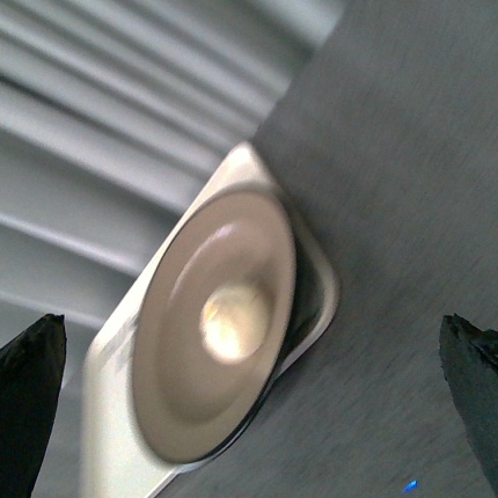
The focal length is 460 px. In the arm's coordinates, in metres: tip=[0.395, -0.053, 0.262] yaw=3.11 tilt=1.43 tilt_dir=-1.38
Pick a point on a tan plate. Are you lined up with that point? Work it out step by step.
Tan plate: pixel (214, 317)
Where the gripper would land if lowered straight down: right of the image
Error right in the image ≈ -0.162 m
Error up in the image ≈ 0.133 m
Image right, in the arm's axes = (cos(yaw), sin(yaw)) = (cos(3.11), sin(3.11)) = (-1.000, 0.032)
Image up, in the arm's axes = (-sin(yaw), cos(yaw)) = (-0.032, -1.000)
Move = error right × image right + error up × image up = -0.162 × (-1.000, 0.032) + 0.133 × (-0.032, -1.000) = (0.158, -0.138) m
Target = tip + move = (0.395, -0.053) + (0.158, -0.138) = (0.553, -0.191) m
Distance to move = √(0.158² + (-0.138)²) = 0.210 m
Lined up (within 0.02 m)? 0.210 ≥ 0.02, so no
